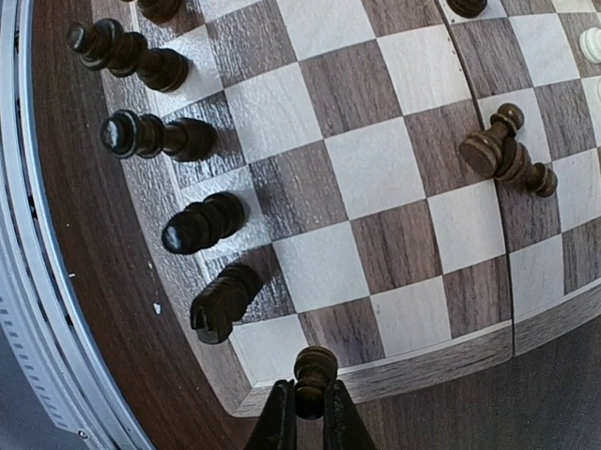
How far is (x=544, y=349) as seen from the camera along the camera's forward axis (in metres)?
0.141

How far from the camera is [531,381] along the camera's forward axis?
0.145 meters

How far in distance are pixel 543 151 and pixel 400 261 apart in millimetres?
74

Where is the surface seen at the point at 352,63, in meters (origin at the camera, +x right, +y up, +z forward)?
(0.017, 0.057, 0.103)

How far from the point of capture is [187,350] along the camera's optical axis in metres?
0.163

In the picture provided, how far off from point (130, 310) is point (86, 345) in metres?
0.059

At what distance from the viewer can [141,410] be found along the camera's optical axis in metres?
0.181

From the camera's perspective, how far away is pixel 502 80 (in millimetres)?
97

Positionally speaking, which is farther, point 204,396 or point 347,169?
point 204,396

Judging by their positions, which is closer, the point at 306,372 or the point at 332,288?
the point at 306,372

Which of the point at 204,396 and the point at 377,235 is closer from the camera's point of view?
the point at 377,235

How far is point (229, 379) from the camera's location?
0.134 metres

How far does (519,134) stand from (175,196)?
0.138 m

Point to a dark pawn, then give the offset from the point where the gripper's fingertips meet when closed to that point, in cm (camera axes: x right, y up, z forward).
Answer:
(315, 365), offset (0.2, 0.7, 0.6)

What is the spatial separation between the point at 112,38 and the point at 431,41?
10.5 cm

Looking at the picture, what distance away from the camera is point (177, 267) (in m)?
0.126

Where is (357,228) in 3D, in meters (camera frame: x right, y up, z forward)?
(0.019, -0.002, 0.115)

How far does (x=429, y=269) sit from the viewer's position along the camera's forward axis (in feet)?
0.374
